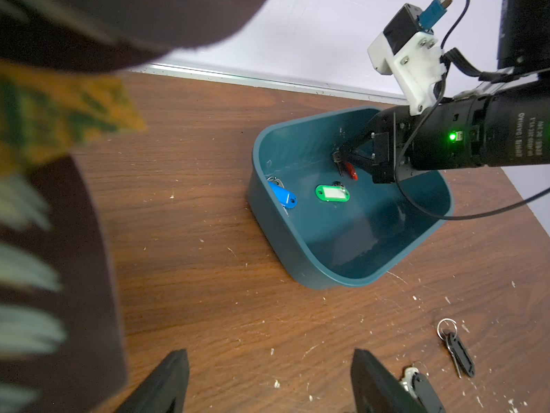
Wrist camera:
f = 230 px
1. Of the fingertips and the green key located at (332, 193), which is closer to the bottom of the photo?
The fingertips are nearer the bottom of the photo than the green key located at (332, 193).
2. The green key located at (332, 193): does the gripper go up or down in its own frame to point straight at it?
For pointing at the green key located at (332, 193), the required vertical shift in the tool frame is down.
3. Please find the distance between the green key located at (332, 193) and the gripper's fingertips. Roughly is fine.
The fingertips are 10 in from the green key located at (332, 193).
